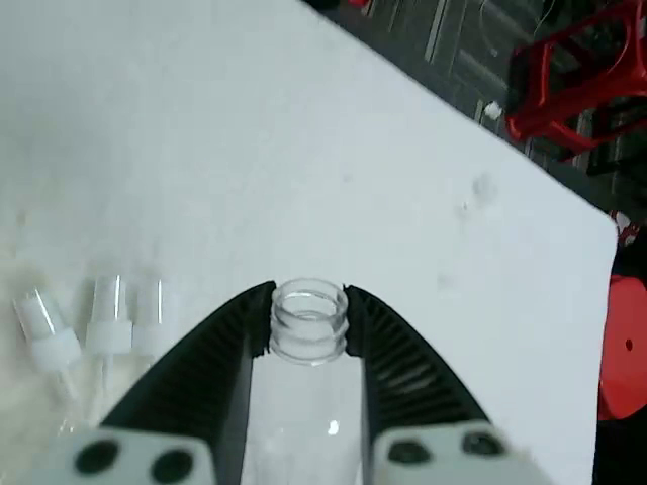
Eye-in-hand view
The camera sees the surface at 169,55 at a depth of 31.5 cm.
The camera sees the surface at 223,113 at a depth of 32.2 cm.
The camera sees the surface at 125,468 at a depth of 7.2 cm.
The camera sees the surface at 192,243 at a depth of 29.1 cm.
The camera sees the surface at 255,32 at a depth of 35.2 cm.
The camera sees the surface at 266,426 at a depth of 29.5 cm.
